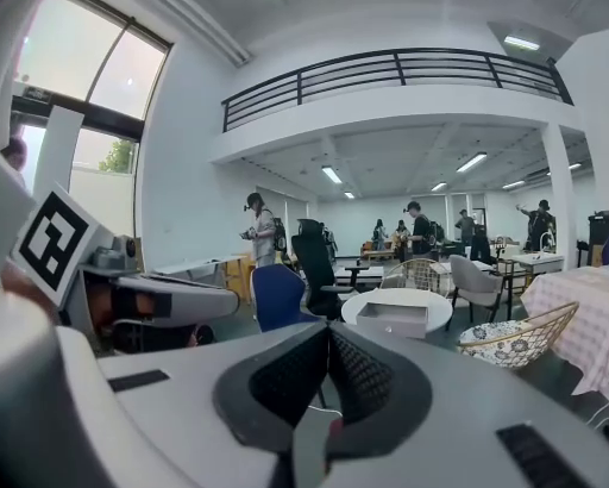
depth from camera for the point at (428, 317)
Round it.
0.6 meters.
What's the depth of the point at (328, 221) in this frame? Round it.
5.6 meters.
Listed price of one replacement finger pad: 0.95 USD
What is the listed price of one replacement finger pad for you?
One replacement finger pad is listed at 0.95 USD.
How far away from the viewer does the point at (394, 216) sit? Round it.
4.8 meters.
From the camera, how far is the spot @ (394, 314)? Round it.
0.6 meters.
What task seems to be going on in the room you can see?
Several people are standing around a room of tables and chairs, some apparently handling equipment, but the exact task isn't clear.
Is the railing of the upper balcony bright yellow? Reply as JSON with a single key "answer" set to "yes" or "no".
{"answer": "no"}
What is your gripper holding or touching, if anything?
The gripper doesn't appear to be holding anything.
